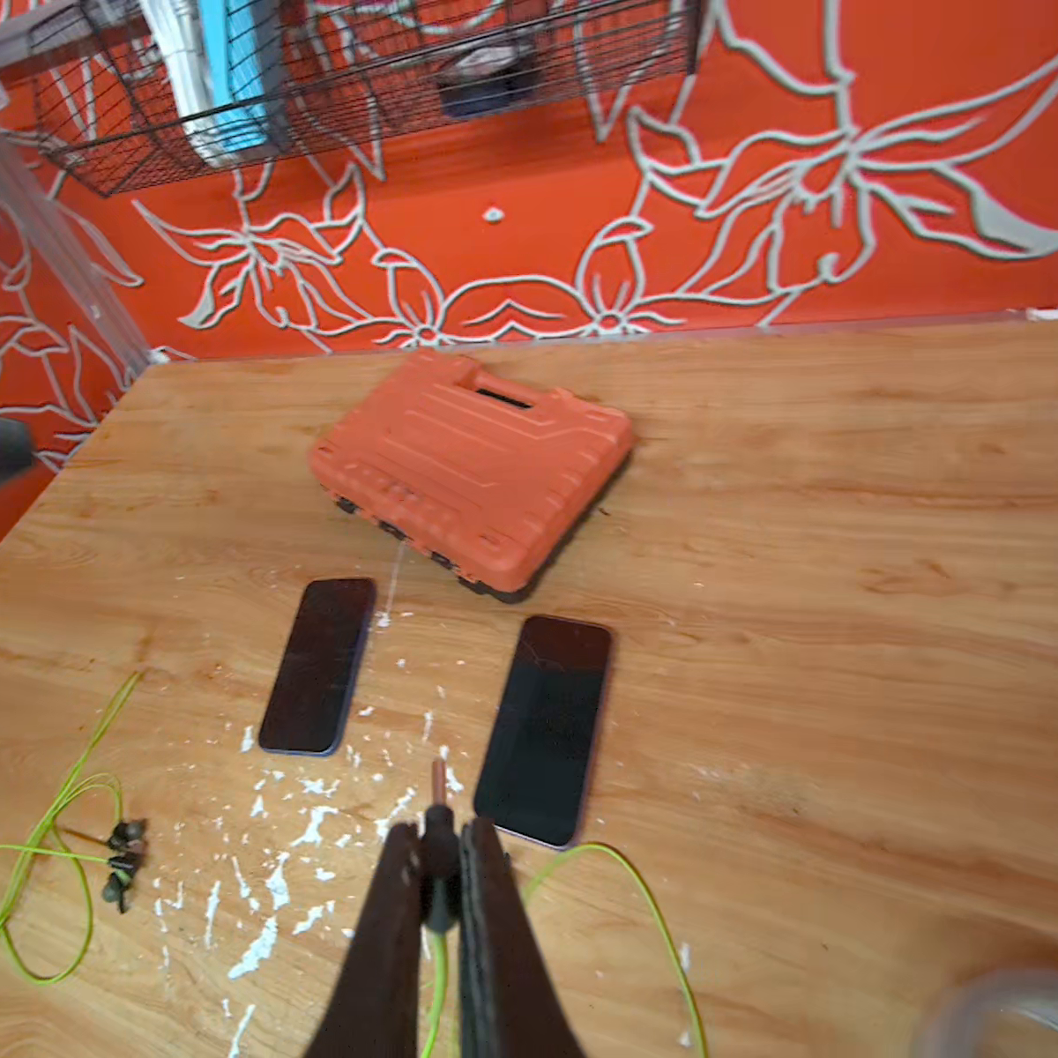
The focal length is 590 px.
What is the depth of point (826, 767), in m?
0.358
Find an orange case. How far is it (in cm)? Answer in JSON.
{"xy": [475, 460], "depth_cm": 52.0}
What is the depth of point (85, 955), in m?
0.409
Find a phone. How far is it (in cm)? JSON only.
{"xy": [534, 773], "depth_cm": 39.7}
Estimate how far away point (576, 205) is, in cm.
61.0
